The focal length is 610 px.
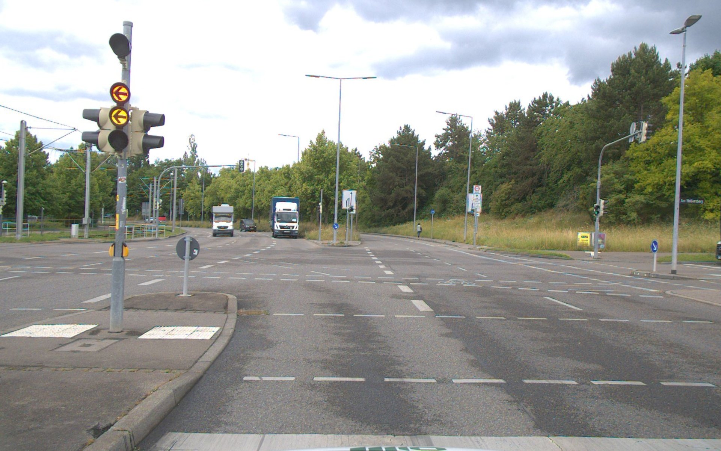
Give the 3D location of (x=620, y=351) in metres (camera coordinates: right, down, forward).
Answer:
(3.16, 1.54, 7.55)

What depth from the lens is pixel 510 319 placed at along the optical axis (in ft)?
32.6

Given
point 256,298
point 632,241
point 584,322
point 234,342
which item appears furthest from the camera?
point 632,241

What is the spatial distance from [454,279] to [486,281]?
1.05 meters

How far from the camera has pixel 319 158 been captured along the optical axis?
63018 millimetres

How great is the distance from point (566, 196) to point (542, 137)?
276 inches

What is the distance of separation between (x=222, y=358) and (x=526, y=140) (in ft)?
219

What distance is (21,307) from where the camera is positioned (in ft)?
33.9

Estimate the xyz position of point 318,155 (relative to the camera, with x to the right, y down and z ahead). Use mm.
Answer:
(-4903, -6426, 62060)

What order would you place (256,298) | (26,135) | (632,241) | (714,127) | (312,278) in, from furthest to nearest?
1. (26,135)
2. (714,127)
3. (632,241)
4. (312,278)
5. (256,298)

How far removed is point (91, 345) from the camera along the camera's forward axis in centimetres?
731

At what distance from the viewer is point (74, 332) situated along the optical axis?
26.0ft

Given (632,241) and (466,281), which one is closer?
(466,281)

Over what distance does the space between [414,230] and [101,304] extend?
69.5 meters

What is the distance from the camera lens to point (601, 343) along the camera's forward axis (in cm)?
803

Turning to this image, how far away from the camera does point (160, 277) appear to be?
16.2 meters

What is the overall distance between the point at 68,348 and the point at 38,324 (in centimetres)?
186

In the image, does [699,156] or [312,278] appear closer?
[312,278]

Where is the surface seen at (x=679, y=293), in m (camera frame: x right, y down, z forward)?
(7.37, 1.61, 14.25)

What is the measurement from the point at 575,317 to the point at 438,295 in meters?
3.46

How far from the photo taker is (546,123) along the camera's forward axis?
6239 centimetres

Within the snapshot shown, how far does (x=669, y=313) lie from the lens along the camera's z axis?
35.9ft
